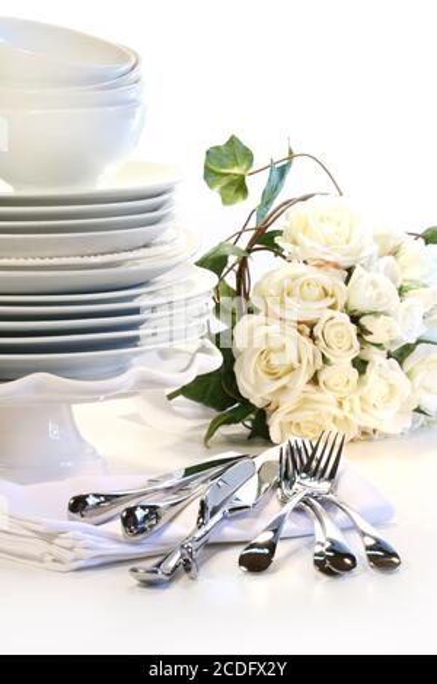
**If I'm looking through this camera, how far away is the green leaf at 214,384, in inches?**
70.7 inches

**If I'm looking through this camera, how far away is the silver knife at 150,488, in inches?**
59.9 inches

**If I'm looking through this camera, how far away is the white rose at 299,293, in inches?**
67.9 inches

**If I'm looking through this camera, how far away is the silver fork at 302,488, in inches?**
61.0 inches

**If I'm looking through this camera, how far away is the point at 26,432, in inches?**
64.6 inches

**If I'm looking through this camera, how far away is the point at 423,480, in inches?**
65.8 inches

